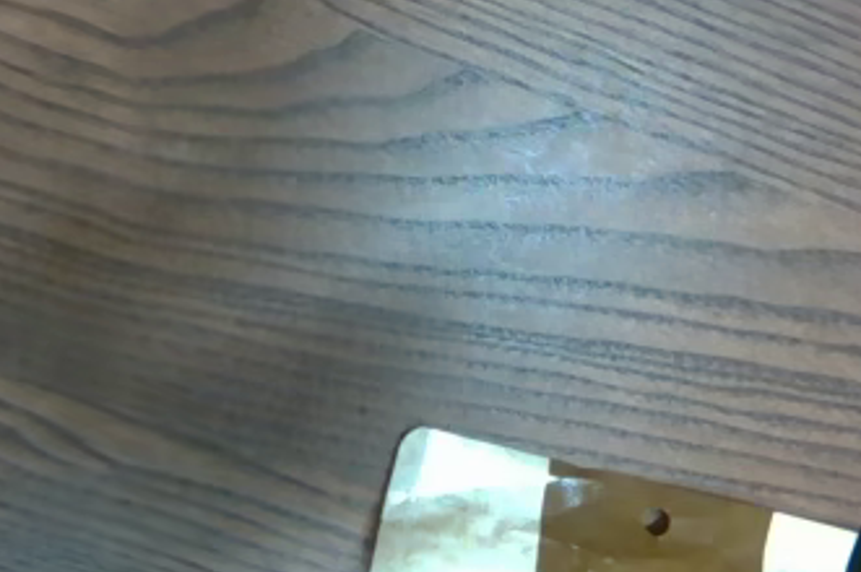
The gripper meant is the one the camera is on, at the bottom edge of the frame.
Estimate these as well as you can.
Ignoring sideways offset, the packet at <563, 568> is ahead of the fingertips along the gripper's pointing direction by 112 millimetres.
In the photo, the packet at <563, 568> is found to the right of the gripper.
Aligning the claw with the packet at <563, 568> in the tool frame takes 53 millimetres right and 114 millimetres down.
